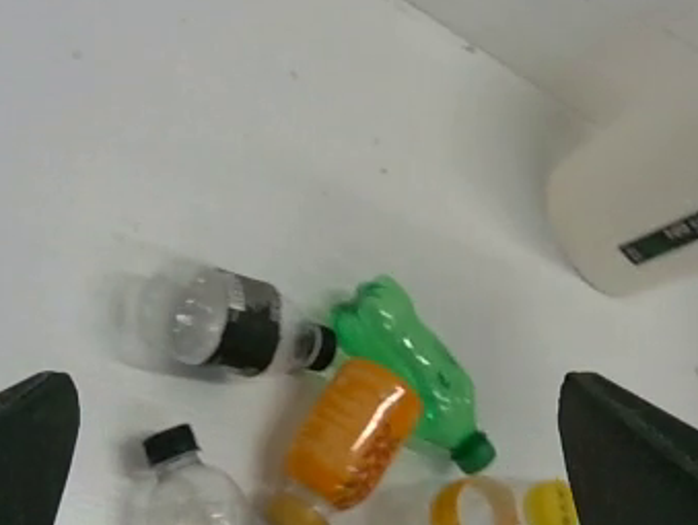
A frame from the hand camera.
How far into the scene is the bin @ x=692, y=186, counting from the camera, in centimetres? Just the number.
66.3
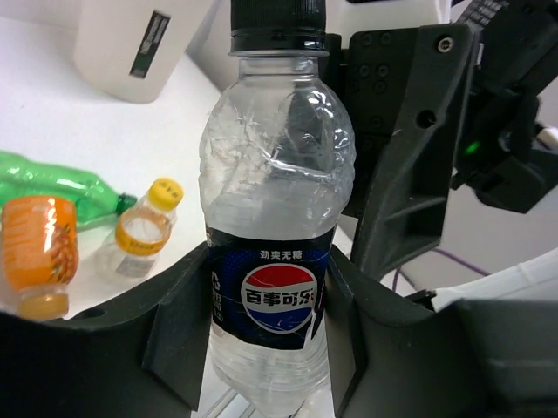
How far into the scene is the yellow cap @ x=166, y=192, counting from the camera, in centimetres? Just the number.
32.9
